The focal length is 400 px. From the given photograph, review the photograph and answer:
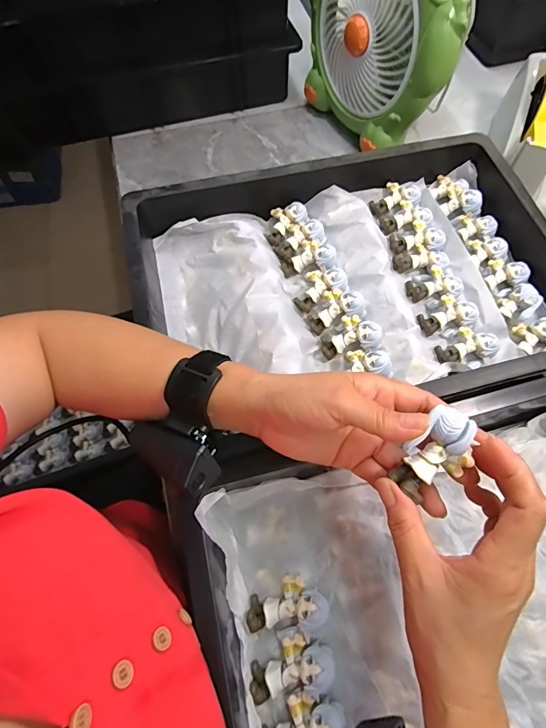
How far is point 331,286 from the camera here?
16.68 inches

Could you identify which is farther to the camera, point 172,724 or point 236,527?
point 236,527

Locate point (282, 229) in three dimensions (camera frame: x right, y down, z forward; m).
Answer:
(0.012, -0.161, 0.468)

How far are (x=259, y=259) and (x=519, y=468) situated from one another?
317mm

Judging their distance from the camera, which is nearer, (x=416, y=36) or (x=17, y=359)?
(x=17, y=359)

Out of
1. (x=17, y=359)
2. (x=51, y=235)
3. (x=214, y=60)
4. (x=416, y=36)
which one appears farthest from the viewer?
(x=51, y=235)

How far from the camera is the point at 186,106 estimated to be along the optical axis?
0.630 meters

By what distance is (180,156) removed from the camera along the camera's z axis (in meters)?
0.618

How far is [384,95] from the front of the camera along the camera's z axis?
49.6cm

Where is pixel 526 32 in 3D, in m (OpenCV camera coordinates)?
(0.416, -0.544, 0.607)

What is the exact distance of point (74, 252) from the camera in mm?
2168

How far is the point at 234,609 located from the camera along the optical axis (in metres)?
0.329

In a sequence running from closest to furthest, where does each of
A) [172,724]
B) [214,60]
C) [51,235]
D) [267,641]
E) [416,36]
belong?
[172,724]
[267,641]
[416,36]
[214,60]
[51,235]

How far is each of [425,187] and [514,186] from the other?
0.340 ft

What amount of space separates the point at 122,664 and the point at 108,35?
69.1 cm

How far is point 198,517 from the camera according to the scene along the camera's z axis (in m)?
0.307

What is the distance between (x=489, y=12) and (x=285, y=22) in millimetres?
399

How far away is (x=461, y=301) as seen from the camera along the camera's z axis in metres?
0.416

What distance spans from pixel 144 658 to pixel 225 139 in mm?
650

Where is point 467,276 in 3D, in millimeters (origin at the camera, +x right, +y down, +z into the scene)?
(221, -100, 435)

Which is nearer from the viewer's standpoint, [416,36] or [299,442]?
[299,442]

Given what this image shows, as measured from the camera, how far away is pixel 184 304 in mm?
456

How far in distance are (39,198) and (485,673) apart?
2.521 meters
